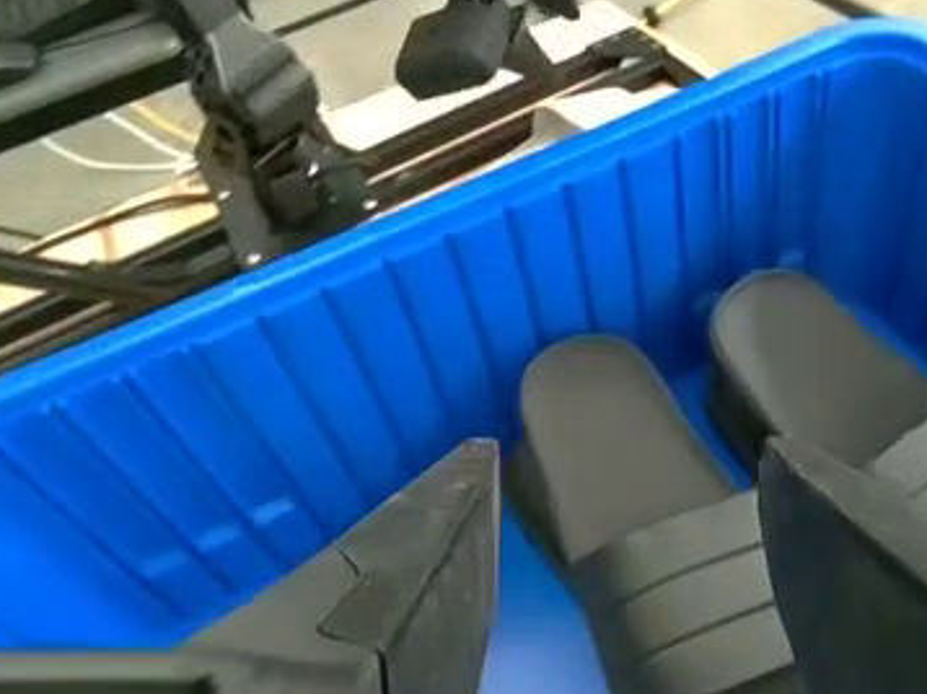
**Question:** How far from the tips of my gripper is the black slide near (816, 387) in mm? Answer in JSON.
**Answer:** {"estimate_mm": 350}

